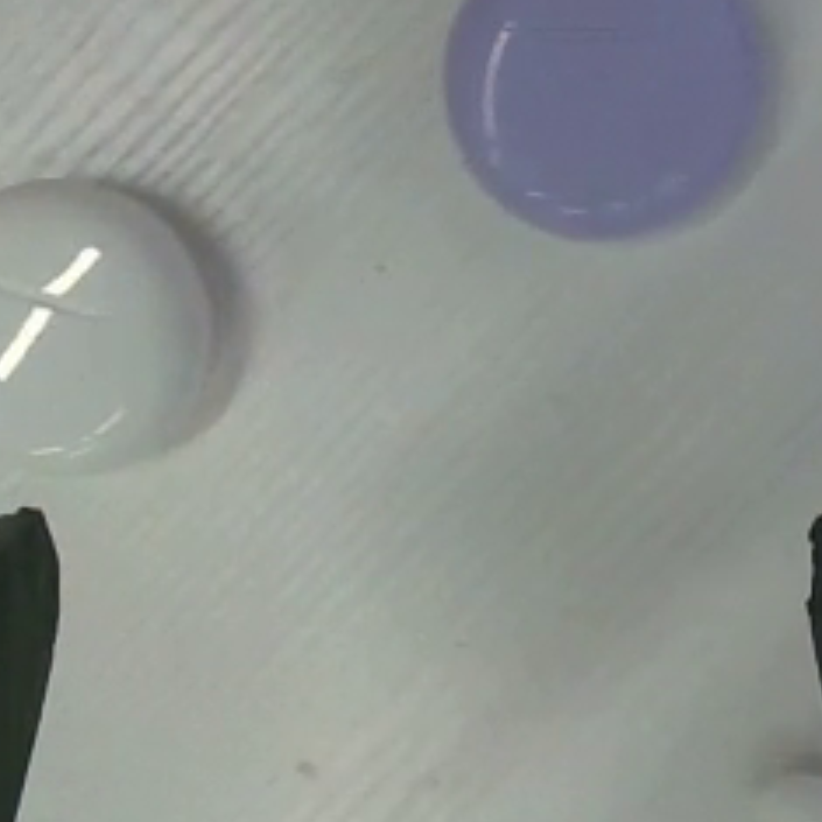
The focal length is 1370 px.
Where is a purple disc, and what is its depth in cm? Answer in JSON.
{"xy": [606, 50], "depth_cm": 20.3}
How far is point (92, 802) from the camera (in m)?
0.250
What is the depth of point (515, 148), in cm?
20.7
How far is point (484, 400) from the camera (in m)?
0.232
